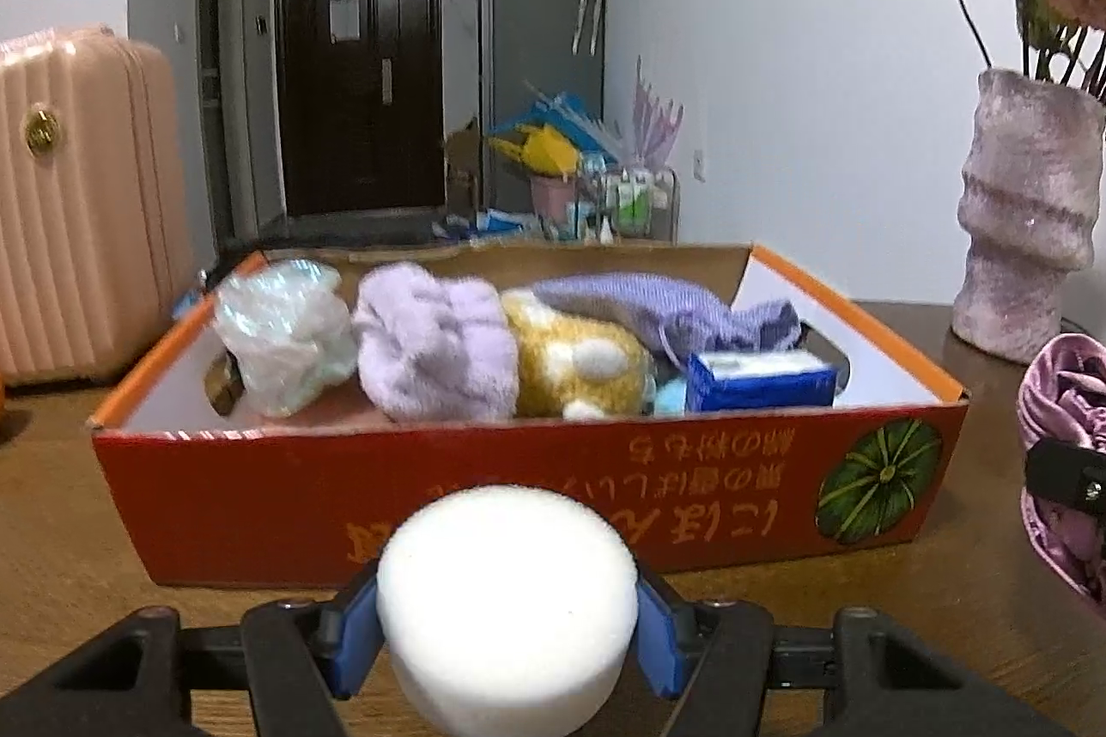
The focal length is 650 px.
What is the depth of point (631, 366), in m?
0.293
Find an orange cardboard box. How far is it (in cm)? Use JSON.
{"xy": [220, 500], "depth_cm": 20.0}
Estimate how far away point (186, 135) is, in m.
2.693
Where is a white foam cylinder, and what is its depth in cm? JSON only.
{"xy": [506, 588], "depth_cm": 11.9}
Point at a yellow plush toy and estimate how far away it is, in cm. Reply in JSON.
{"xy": [582, 368], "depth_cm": 29.3}
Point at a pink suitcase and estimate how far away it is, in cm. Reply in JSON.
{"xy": [5, 213], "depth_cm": 30.2}
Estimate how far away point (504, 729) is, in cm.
11.3
